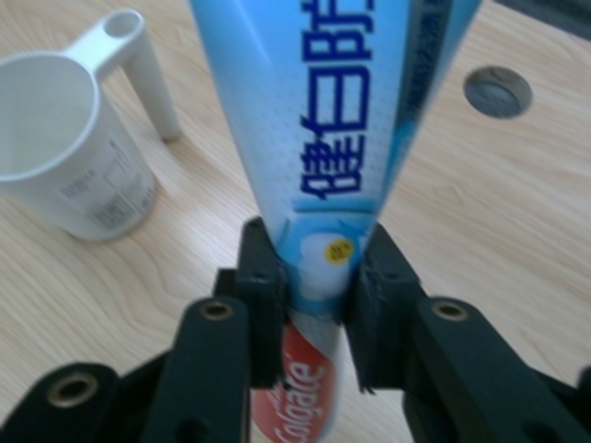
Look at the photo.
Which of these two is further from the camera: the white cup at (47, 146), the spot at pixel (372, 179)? white cup at (47, 146)
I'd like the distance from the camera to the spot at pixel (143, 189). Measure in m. 0.247
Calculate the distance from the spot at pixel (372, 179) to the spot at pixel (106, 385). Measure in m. 0.053
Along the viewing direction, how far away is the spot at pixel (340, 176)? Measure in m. 0.068
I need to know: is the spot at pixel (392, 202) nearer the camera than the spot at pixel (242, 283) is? No
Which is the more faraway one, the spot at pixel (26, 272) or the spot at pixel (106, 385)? spot at pixel (26, 272)
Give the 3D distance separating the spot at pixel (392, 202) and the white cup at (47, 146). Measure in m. 0.224
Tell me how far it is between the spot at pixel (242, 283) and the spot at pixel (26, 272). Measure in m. 0.247
